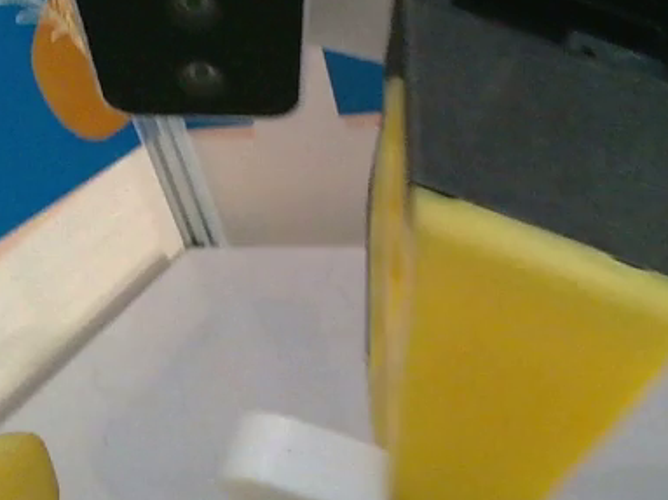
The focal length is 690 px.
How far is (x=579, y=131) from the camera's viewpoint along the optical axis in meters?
0.081

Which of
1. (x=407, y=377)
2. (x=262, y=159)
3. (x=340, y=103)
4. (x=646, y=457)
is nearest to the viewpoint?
(x=407, y=377)

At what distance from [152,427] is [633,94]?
54.4cm

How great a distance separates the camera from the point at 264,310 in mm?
681

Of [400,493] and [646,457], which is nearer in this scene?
[400,493]

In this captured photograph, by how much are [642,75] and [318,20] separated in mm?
77

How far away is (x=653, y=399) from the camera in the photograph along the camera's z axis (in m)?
0.454

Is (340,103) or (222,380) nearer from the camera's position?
(222,380)

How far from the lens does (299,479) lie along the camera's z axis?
86mm

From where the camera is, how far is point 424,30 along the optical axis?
0.293 feet

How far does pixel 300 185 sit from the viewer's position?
2.706ft

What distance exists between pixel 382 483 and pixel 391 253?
29 millimetres

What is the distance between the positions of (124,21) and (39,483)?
3.17 inches

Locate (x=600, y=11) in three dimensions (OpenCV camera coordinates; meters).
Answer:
(0.041, -0.037, 0.101)

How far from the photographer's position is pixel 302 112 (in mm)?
771

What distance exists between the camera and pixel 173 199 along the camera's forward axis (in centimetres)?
87.9

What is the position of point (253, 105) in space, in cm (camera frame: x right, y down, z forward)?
(-1.7, -3.1, 14.6)

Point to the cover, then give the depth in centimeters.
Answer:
(295,492), 8.5 centimeters
